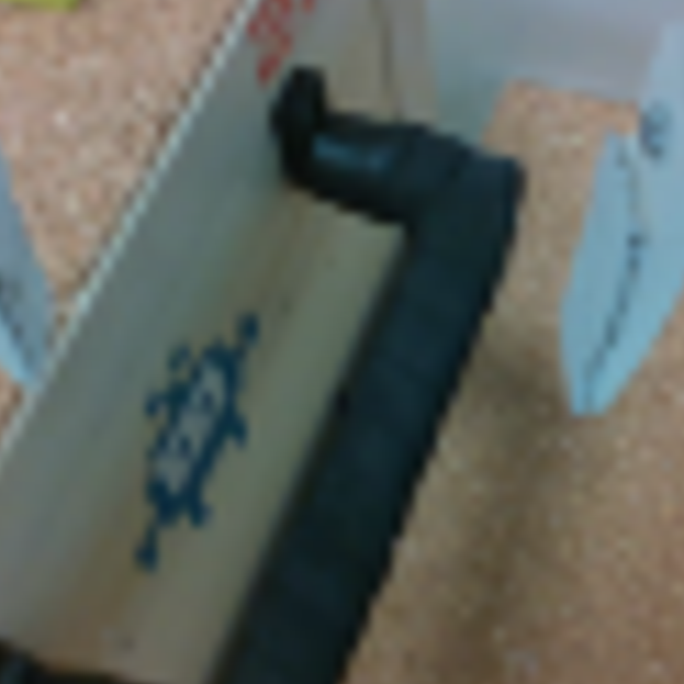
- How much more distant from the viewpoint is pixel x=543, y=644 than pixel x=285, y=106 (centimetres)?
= 8.1
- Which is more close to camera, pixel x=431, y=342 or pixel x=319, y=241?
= pixel x=431, y=342
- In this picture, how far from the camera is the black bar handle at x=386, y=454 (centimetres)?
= 31.9
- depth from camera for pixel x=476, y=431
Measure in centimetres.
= 48.4
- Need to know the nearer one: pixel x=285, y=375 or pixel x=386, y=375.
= pixel x=386, y=375
